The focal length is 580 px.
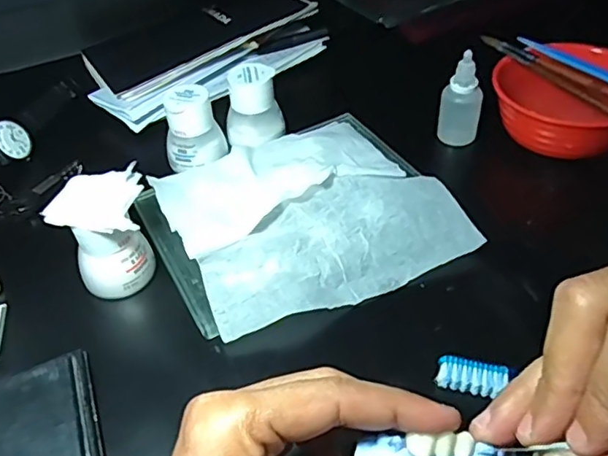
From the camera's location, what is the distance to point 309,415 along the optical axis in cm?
20.3

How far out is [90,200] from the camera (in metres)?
0.356

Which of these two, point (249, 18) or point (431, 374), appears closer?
point (431, 374)

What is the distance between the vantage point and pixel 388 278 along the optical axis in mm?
382

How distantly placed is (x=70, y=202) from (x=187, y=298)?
0.097m

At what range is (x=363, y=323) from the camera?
36.1 centimetres

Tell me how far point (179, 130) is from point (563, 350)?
0.327 meters

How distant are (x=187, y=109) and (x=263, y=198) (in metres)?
0.094

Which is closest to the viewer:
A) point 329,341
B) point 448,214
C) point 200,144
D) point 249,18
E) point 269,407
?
point 269,407

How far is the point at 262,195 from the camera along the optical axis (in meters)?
0.409

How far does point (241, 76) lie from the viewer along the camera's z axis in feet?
1.504

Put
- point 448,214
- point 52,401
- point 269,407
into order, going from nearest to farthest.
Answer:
point 269,407 → point 52,401 → point 448,214

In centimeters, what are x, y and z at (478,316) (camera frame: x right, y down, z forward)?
(10.5, 5.3, 36.0)

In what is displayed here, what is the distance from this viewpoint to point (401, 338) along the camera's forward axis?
35.3 centimetres

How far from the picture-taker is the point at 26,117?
0.512 m

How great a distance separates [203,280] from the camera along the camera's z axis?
0.372 metres

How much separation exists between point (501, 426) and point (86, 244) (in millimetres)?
262

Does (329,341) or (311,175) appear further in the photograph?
(311,175)

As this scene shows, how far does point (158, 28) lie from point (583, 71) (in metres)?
0.402

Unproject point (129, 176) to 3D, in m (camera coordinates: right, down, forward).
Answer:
(-0.114, -0.033, 0.369)

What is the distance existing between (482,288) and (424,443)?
17.6 cm

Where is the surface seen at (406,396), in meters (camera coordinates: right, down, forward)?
(0.037, 0.061, 0.215)
